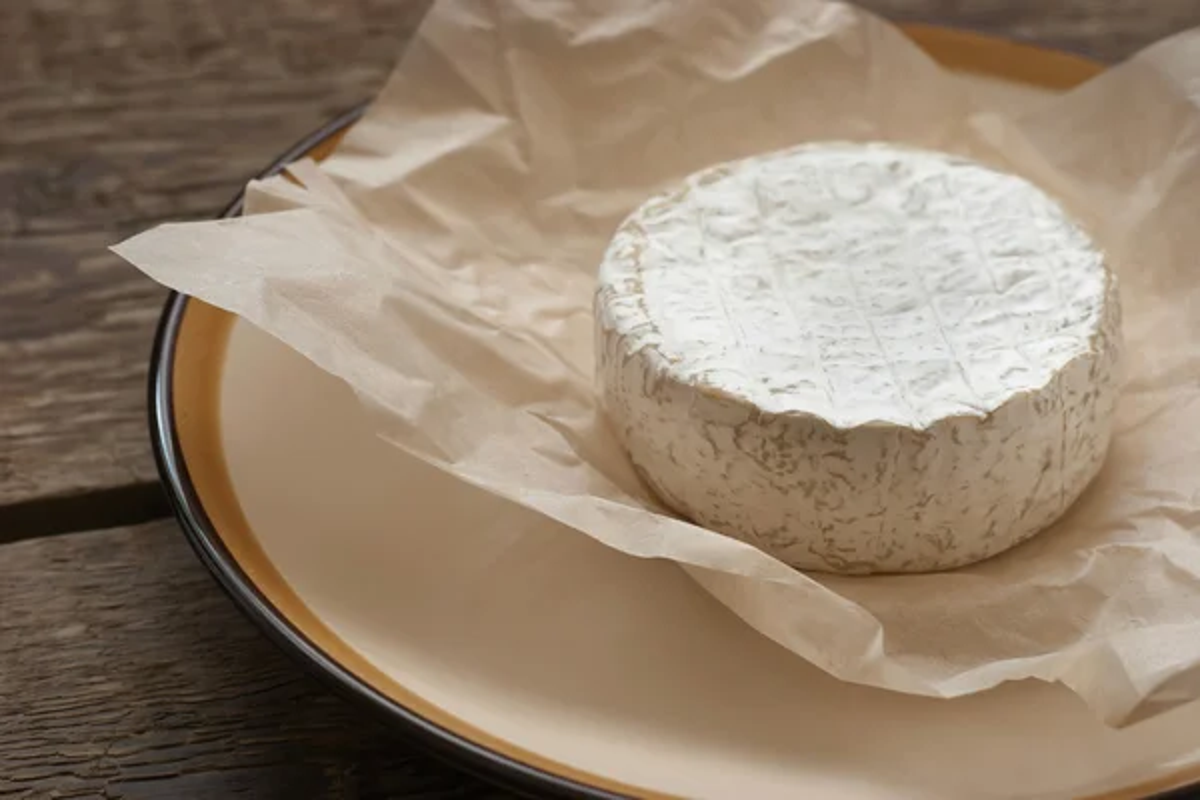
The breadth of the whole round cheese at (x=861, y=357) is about 10.5 centimetres.
